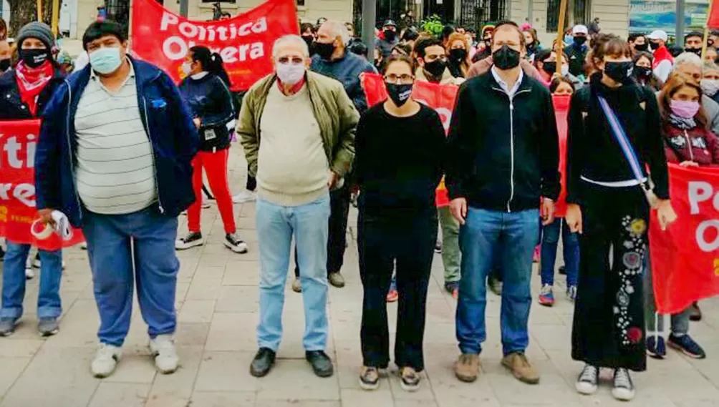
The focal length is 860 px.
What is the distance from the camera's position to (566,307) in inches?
248

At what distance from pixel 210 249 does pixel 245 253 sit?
1.10 ft

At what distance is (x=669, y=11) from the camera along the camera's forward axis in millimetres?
34562

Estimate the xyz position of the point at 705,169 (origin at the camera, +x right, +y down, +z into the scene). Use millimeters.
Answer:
(2107, -210, 5238)

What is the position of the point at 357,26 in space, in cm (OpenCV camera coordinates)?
(-7, -689, 3347)

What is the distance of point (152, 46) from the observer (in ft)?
27.7

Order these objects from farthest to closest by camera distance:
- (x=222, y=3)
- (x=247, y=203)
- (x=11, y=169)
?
(x=222, y=3) → (x=247, y=203) → (x=11, y=169)

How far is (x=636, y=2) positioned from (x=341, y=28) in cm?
3238

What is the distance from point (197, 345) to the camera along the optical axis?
5.30m

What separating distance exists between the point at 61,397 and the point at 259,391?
1.04m

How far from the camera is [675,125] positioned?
17.4 ft

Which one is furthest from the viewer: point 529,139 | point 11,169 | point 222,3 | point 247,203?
point 222,3

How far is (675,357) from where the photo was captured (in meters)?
5.33

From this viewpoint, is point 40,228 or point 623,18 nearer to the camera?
point 40,228

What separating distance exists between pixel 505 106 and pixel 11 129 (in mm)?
3129

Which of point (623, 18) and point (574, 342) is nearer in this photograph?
point (574, 342)

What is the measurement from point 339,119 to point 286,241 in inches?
29.9

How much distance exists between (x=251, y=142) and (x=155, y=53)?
152 inches

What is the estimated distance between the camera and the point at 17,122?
5477mm

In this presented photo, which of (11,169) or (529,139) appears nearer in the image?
(529,139)

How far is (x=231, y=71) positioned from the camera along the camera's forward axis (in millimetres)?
8914

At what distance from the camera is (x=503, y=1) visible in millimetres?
35188

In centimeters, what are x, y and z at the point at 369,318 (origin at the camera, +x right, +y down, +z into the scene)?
(6, 63, 470)
